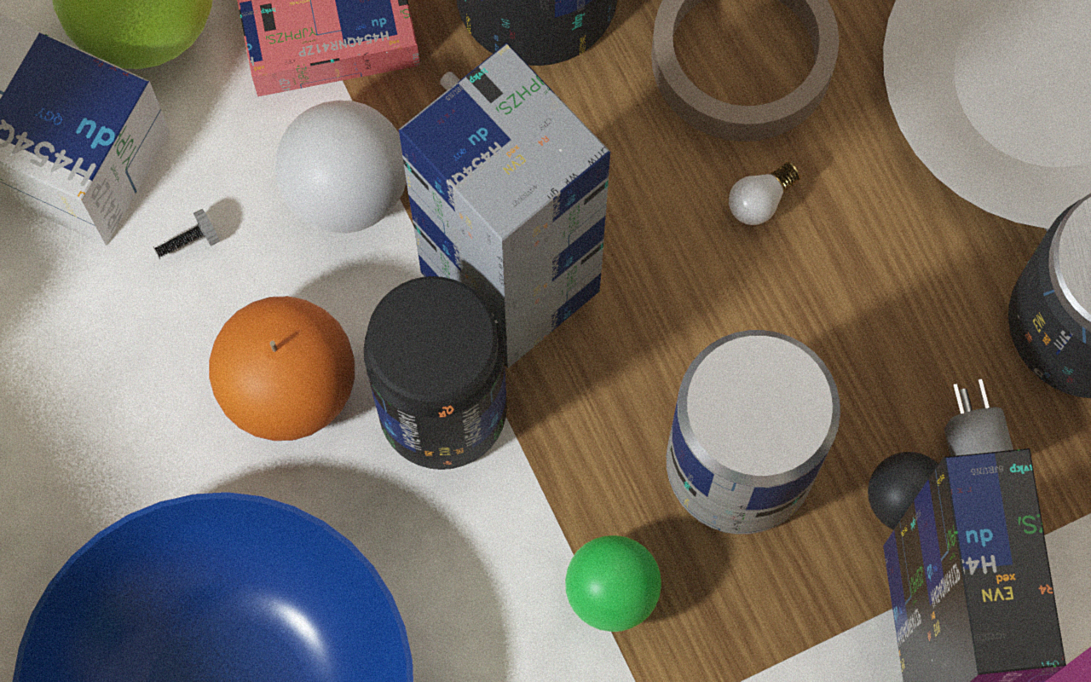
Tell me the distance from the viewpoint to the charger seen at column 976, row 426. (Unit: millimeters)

1130

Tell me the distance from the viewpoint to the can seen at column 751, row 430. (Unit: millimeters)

1052

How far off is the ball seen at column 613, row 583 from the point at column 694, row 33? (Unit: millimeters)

310

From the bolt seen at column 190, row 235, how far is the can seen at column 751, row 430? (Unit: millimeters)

318

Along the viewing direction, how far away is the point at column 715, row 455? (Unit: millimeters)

1049

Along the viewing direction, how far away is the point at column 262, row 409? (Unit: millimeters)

1112

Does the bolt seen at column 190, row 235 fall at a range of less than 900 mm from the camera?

No.

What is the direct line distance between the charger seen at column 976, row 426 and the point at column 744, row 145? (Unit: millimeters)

196

